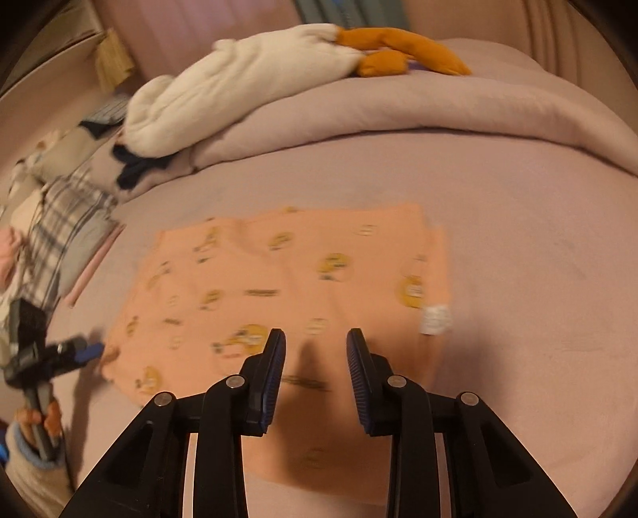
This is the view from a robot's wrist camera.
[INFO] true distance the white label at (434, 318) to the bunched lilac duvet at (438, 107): 29.9 cm.
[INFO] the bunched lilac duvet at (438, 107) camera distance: 25.5 cm.
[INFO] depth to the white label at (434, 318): 14.9 cm.
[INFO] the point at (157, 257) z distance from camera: 31.7 cm.
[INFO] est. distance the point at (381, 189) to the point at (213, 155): 38.8 cm.
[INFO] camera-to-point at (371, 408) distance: 6.8 cm.
